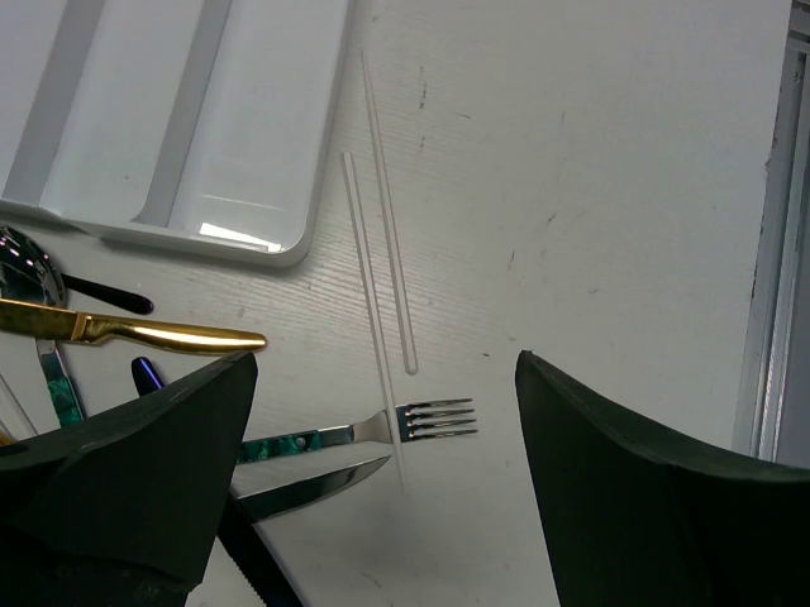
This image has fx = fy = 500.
the silver fork offset left or right ... Right by 0.02 meters
lateral move to align with the silver knife seen at (266,505) ... Left by 0.08 meters
distance from fingertips to the silver spoon seen at (29,278) ... 0.27 meters
gripper tip distance to the gold handle seen at (94,328) ... 0.24 meters
